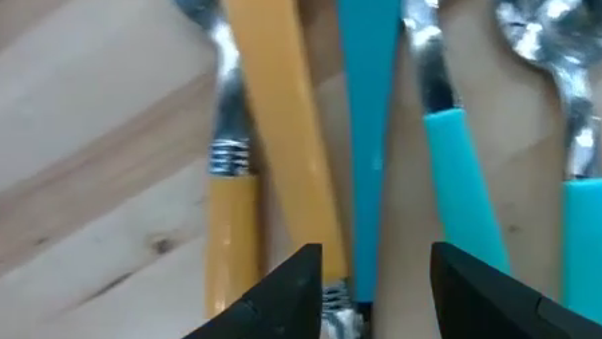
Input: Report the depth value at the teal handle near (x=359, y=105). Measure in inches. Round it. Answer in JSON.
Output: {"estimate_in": 4}
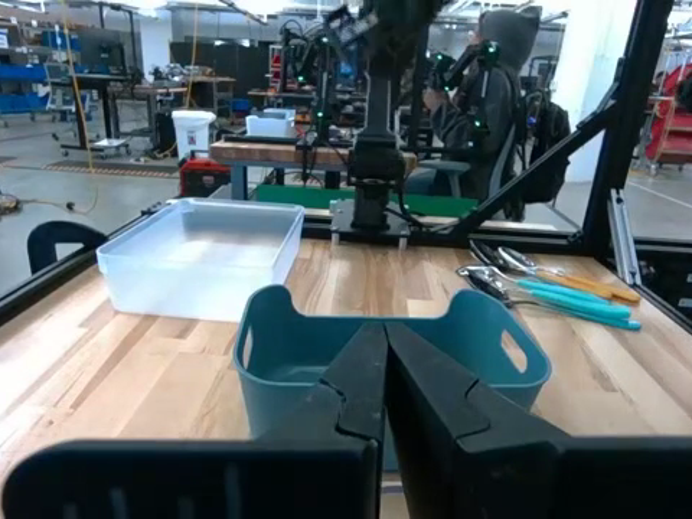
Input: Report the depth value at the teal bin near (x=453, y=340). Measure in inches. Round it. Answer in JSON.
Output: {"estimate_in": 16}
